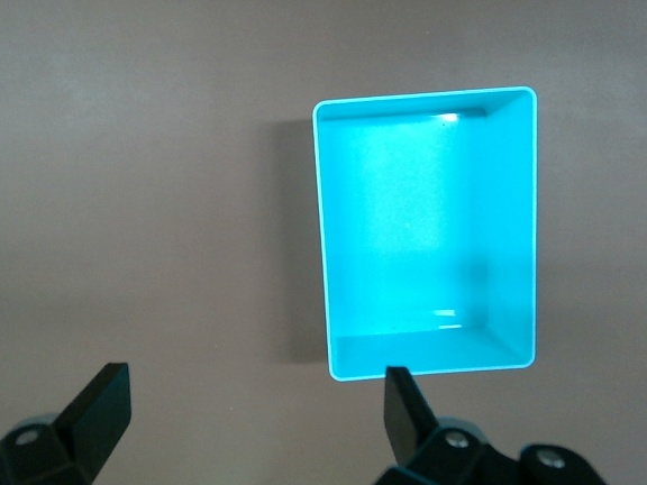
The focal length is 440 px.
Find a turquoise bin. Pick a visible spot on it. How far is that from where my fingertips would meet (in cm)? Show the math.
Where the fingertips would meet: pixel (261, 375), depth ≈ 16.4 cm
Turquoise bin: pixel (428, 175), depth ≈ 57.5 cm
Ahead = object depth - fingertip depth = 57.5 - 16.4 = 41.1 cm
Right of the fingertips ≈ 19.4 cm
Down from the fingertips ≈ -11.5 cm
Distance = sqrt(ahead^2 + right^2 + down^2) = sqrt(41.1^2 + 19.4^2 + (-11.5)^2) = 46.9 cm
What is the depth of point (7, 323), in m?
0.604
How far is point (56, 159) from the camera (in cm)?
57.4
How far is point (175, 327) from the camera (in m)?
0.605
